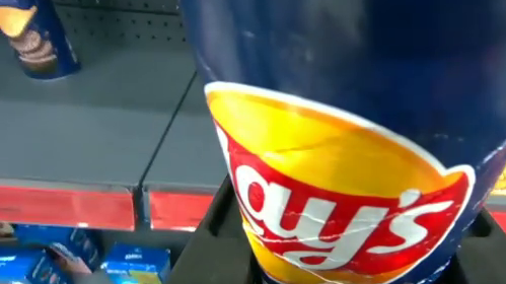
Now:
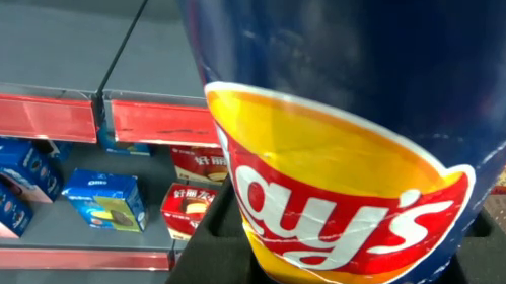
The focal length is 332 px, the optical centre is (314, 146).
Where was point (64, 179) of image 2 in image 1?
[104, 251]
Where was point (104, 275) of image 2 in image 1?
out of view
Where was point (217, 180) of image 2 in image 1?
hidden
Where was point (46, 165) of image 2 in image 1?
[89, 238]
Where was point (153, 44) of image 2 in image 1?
[188, 137]
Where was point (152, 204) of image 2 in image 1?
hidden
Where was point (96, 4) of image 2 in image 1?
[144, 102]
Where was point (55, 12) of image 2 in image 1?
[109, 112]
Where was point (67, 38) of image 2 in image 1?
[117, 135]
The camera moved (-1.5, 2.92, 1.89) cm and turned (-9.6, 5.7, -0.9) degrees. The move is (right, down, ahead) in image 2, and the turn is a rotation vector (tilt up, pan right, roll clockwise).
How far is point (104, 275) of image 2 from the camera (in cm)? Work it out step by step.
In image 1: out of view, so can't triangulate
Estimated depth ≈ 59.4 cm
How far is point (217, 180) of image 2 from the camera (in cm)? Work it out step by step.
In image 1: hidden, so can't triangulate
Estimated depth ≈ 65.6 cm
